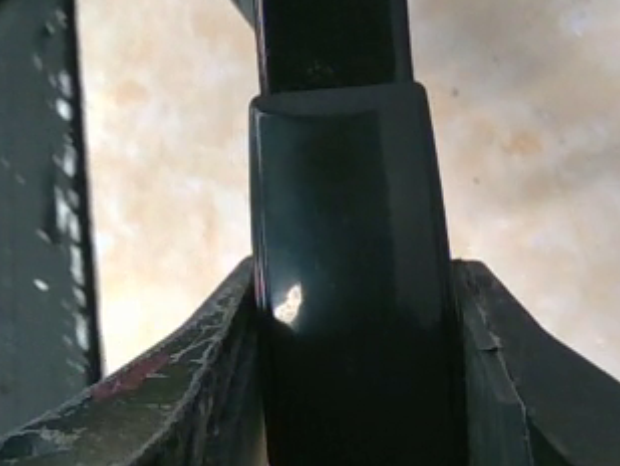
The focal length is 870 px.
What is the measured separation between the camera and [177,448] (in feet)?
0.254

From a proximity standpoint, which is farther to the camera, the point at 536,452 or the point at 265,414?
the point at 265,414

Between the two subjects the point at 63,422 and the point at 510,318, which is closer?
the point at 63,422

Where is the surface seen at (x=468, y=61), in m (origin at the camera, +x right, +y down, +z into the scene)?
(0.066, -0.071, 0.351)

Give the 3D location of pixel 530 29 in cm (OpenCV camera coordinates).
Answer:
(9.0, -8.3, 34.1)

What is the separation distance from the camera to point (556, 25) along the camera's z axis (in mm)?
335

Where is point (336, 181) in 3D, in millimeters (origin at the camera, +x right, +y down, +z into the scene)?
(4, -8, 126)

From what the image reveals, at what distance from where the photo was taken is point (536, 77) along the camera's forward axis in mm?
333

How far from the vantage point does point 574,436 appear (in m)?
0.075

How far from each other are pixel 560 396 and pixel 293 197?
0.172 feet

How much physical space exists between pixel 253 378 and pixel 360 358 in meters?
0.015

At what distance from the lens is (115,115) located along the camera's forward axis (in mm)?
447

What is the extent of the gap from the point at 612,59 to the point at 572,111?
1.00 inches

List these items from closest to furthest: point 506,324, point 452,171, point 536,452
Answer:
point 536,452
point 506,324
point 452,171

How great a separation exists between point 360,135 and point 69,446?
0.218 feet

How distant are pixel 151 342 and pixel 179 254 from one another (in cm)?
4.0

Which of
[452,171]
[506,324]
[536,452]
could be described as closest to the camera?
[536,452]

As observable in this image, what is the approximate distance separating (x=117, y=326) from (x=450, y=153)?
170 mm

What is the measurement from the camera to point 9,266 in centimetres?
44.5

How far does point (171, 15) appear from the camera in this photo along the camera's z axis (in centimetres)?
44.9

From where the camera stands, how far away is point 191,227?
1.309 feet

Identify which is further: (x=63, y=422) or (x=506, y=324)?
(x=506, y=324)

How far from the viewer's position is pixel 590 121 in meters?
0.316
